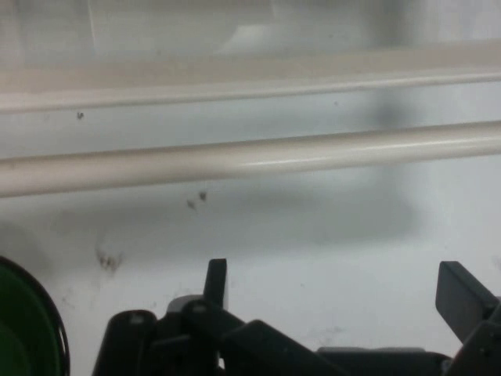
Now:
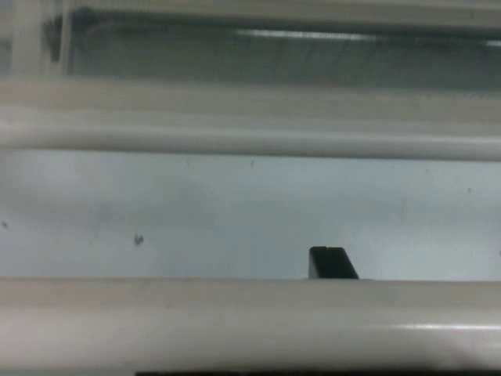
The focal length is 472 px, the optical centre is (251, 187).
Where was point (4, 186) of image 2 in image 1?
out of view
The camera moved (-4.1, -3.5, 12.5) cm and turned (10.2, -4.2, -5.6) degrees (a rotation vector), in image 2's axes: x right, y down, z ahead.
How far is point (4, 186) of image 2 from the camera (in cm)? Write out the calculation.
Match in image 1: out of view, so can't triangulate
Depth by eye ≈ 28.7 cm
